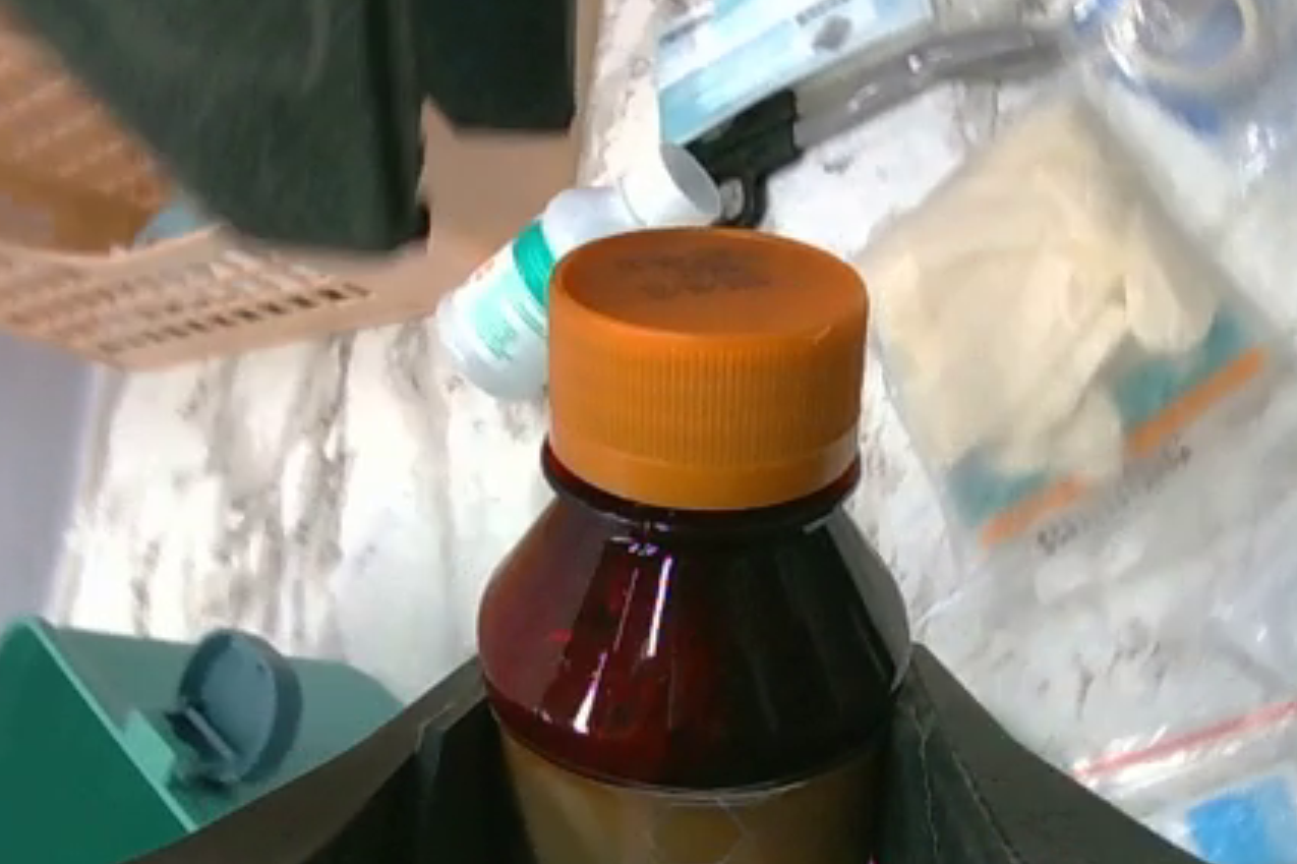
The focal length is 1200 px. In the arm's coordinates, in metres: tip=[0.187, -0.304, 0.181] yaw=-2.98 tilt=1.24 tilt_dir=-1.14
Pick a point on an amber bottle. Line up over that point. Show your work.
Amber bottle: at (694, 627)
Where the gripper would land: (1155, 754)
Gap right in the picture ≈ 0.028 m (measured in the arm's xy plane; from this camera angle, the point appears left of the landing spot)
Gap up in the picture ≈ -0.004 m
Picture right, in the arm's axes = (cos(yaw), sin(yaw)) = (cos(-2.98), sin(-2.98)) = (-0.987, -0.161)
Picture up, in the arm's axes = (-sin(yaw), cos(yaw)) = (0.161, -0.987)
Move = gap right × picture right + gap up × picture up = 0.028 × (-0.987, -0.161) + (-0.004) × (0.161, -0.987) = (-0.028, -0.001) m
Target = tip + move = (0.187, -0.304) + (-0.028, -0.001) = (0.159, -0.305) m
Length of the move = √((-0.028)² + (-0.001)²) = 0.028 m
Already lined up (within 0.02 m)? 0.028 ≥ 0.02, so no
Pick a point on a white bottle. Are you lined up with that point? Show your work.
White bottle: at (495, 309)
Where the gripper would land: (1155, 754)
Gap right in the picture ≈ -0.182 m
Gap up in the picture ≈ 0.147 m
Picture right, in the arm's axes = (cos(yaw), sin(yaw)) = (cos(-2.98), sin(-2.98)) = (-0.987, -0.161)
Picture up, in the arm's axes = (-sin(yaw), cos(yaw)) = (0.161, -0.987)
Move = gap right × picture right + gap up × picture up = -0.182 × (-0.987, -0.161) + 0.147 × (0.161, -0.987) = (0.203, -0.116) m
Target = tip + move = (0.187, -0.304) + (0.203, -0.116) = (0.390, -0.420) m
Length of the move = √(0.203² + (-0.116)²) = 0.234 m
Lined up (within 0.02 m)? 0.234 ≥ 0.02, so no
